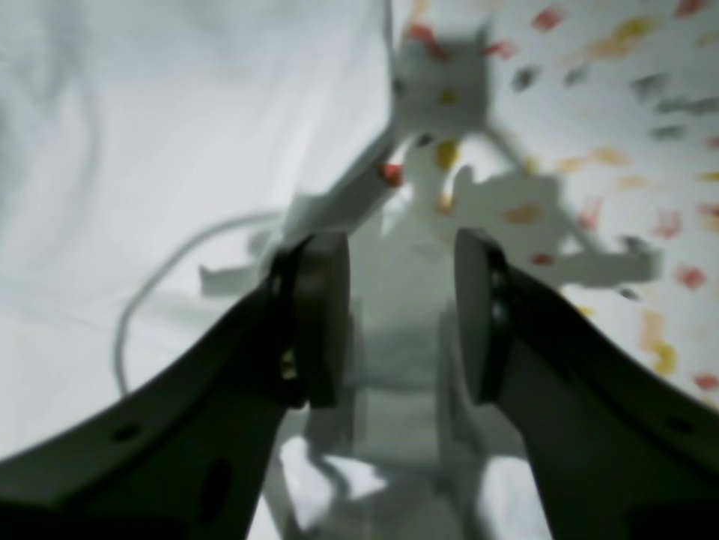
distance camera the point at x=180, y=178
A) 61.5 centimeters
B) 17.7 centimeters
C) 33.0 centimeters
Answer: B) 17.7 centimeters
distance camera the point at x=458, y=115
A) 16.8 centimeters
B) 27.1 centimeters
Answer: A) 16.8 centimeters
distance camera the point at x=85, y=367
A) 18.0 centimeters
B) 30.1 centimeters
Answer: A) 18.0 centimeters
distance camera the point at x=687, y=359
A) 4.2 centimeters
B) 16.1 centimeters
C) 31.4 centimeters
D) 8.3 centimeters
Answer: B) 16.1 centimeters
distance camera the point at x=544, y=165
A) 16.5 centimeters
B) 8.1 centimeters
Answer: A) 16.5 centimeters
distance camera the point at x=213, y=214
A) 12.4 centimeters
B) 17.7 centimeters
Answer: B) 17.7 centimeters
